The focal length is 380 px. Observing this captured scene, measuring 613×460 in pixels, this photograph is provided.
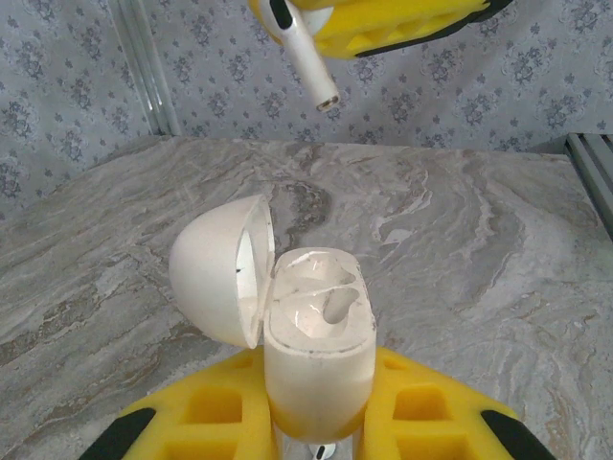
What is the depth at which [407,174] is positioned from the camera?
0.499 m

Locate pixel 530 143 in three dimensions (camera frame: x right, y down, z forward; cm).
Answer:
(34.6, -13.8, 58.9)

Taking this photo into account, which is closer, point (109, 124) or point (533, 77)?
point (533, 77)

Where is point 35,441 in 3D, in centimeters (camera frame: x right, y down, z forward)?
(-18.3, 14.0, 24.7)

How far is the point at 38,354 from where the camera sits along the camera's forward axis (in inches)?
12.05

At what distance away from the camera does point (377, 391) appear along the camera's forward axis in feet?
0.221

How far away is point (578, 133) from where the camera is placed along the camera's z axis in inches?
22.04

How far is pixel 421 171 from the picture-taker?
50.5 cm

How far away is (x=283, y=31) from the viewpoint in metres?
0.077

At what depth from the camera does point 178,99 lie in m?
0.744

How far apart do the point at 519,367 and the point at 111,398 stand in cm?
29.2

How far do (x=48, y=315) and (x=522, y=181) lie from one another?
53.6 centimetres

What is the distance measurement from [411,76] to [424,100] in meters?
0.044

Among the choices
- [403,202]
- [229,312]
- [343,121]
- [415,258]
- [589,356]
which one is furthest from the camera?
[343,121]

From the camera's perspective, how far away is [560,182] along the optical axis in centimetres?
45.5

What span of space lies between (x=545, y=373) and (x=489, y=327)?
47 mm

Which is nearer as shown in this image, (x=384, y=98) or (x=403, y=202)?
(x=403, y=202)
